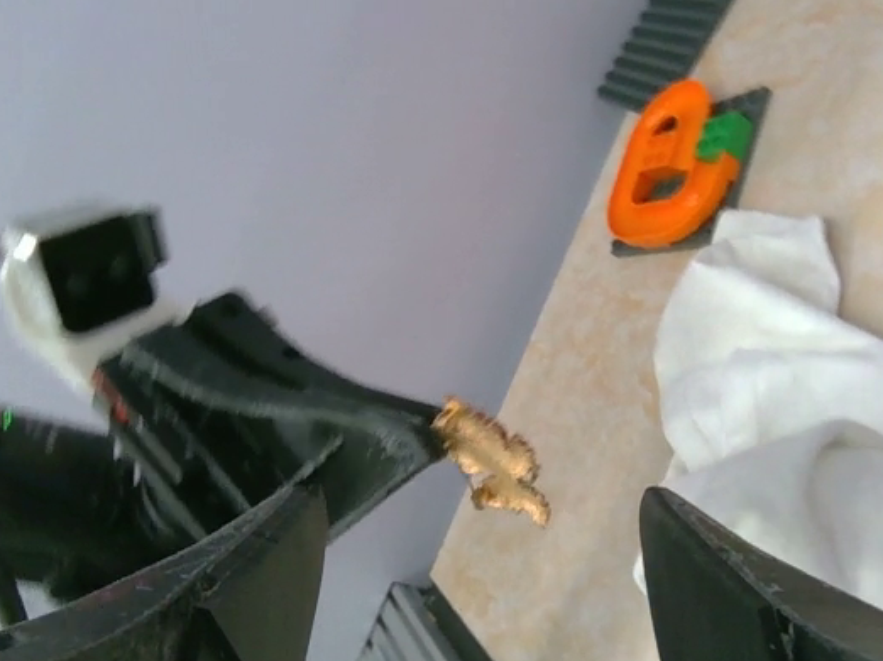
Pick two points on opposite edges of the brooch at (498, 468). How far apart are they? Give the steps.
Real size ≈ 3.8 cm
Edges: (459, 399), (524, 513)
Size in pixels = sqrt((524 - 459)^2 + (513 - 399)^2) = 131 px
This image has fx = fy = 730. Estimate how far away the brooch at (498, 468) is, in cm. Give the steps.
Depth = focal length * real size / size in pixels = 730 * 3.8 / 131 = 21.2 cm
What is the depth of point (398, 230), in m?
0.718
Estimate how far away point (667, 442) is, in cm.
53.3
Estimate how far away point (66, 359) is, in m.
0.264
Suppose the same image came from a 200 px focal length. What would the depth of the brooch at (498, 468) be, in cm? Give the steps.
Depth = focal length * real size / size in pixels = 200 * 3.8 / 131 = 5.8 cm
